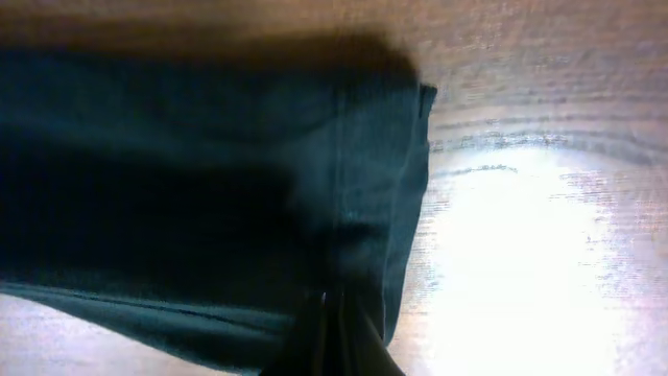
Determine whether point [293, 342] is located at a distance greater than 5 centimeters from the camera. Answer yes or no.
yes
